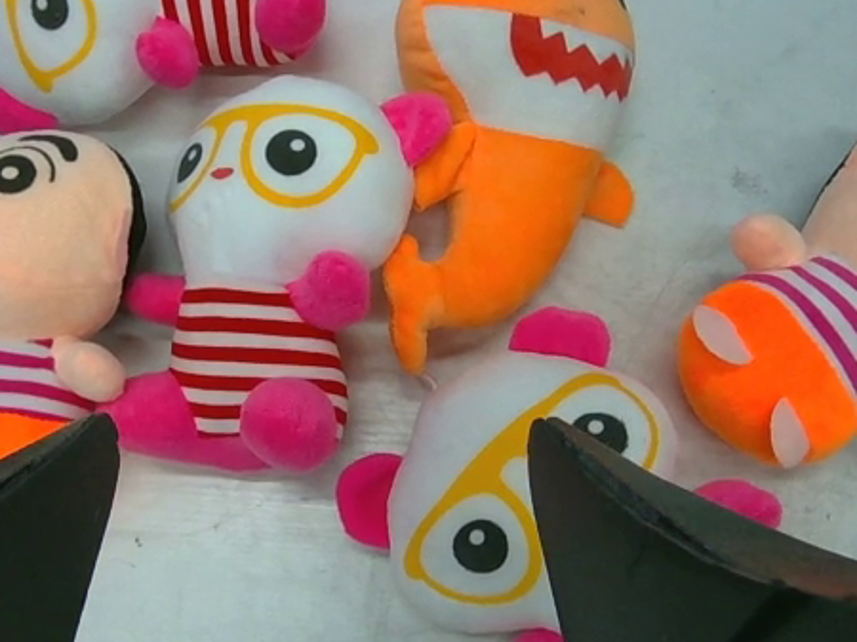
To grab the orange plush shark, should the operator jog the gripper to the left or right, as seen in the camera image?
Right

If I'm looking into the lens and want the orange plush shark moved next to the striped doll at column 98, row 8, do I move it to my right or left?
Right

If the photo were rotated 360 degrees, which side would the striped doll end up on, left or right?
Left

